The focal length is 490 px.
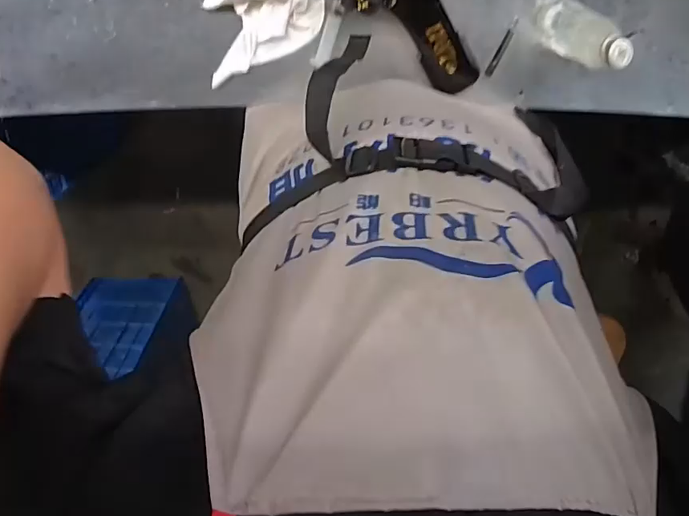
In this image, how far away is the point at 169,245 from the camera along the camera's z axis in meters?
1.697

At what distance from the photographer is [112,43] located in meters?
0.569

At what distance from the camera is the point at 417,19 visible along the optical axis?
521mm

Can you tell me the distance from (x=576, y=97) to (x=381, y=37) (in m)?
0.282

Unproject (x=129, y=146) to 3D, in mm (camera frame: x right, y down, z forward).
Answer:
(-665, -332, 1396)

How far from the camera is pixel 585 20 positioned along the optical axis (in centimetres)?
43.7

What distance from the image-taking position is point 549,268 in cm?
26.6

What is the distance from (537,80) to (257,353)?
1.758 ft

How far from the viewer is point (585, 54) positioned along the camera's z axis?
43.1 centimetres

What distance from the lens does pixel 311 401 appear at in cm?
20.3

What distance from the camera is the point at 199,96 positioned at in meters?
0.614

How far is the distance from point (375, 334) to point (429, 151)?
148mm

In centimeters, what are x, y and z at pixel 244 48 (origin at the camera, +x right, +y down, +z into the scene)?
(-12.4, -25.9, 56.3)

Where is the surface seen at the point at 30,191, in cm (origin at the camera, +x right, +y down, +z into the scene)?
(-15.2, -2.7, 20.3)

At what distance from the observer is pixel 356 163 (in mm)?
330
